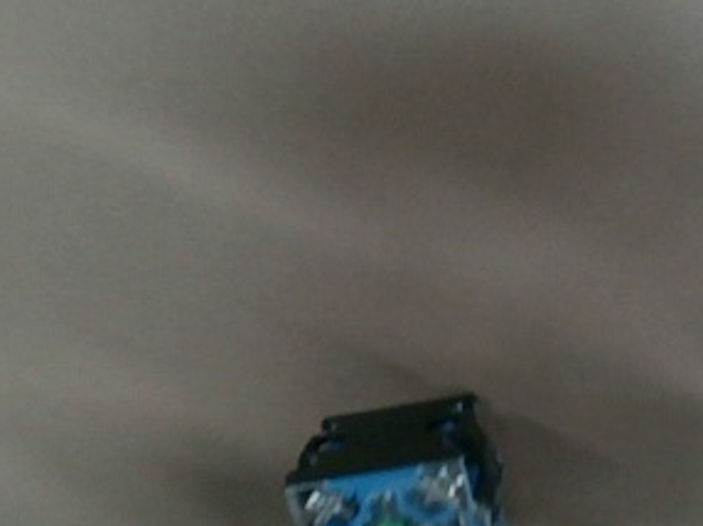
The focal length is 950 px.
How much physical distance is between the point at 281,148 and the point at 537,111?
0.049 meters

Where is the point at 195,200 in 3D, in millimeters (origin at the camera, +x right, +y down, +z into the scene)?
(-29, -12, 191)

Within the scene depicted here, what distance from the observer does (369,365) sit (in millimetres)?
193

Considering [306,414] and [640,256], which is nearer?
[640,256]

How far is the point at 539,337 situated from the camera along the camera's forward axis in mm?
184

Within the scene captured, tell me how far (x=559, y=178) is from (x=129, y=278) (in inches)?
3.47

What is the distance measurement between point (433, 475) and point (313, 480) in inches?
0.85

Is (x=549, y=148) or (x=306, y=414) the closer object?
(x=549, y=148)

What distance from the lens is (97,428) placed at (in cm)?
21.0

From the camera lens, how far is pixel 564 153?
17.3 cm

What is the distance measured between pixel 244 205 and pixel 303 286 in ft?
0.064

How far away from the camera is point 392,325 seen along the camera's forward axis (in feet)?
0.622

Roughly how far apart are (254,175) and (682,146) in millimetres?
81

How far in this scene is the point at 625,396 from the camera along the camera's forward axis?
18.3 cm

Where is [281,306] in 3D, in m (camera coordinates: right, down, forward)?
(-0.013, 0.009, 0.193)

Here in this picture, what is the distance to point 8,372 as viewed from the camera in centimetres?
21.1

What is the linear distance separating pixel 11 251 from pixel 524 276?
4.06 inches

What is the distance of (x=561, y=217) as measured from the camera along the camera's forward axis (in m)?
0.176

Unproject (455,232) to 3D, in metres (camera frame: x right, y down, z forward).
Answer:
(0.020, -0.006, 0.181)

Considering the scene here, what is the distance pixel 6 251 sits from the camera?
0.202 metres
